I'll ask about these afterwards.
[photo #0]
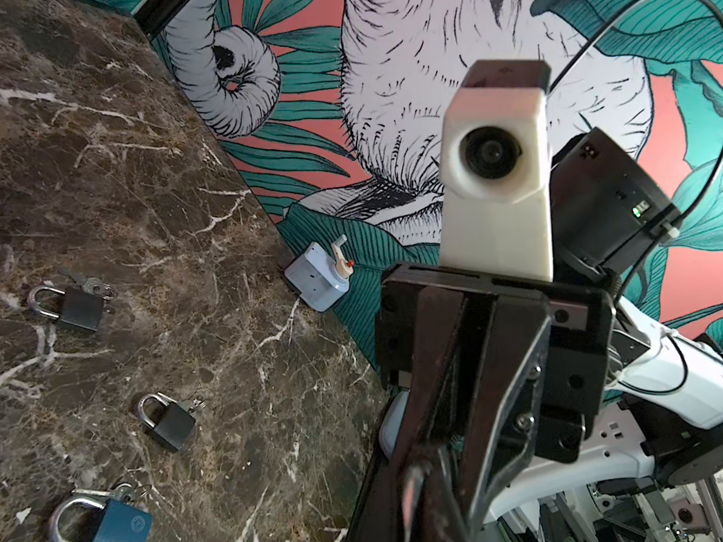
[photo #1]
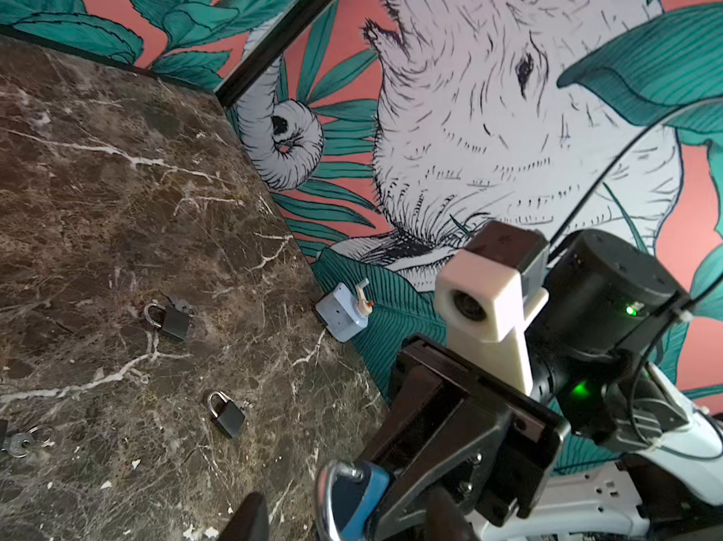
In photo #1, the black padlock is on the left.
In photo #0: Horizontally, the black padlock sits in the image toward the left.
